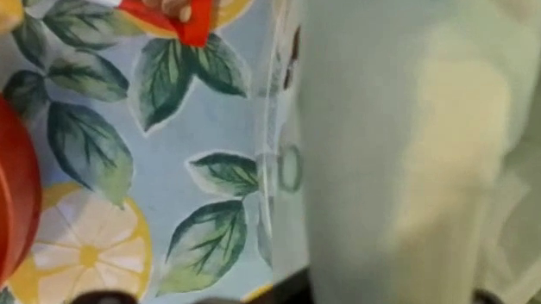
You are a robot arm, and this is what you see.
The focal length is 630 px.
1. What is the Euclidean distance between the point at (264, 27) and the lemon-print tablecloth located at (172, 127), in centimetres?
Around 6.4 cm, point to point.
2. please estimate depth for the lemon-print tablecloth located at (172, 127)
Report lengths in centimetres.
Roughly 30.4 cm.
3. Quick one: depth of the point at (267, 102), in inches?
Roughly 12.2 in from the viewpoint.
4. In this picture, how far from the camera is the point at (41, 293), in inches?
Depth: 12.1 in.
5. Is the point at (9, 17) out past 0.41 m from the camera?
No.
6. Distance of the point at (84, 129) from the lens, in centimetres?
Looks like 29.8 cm.
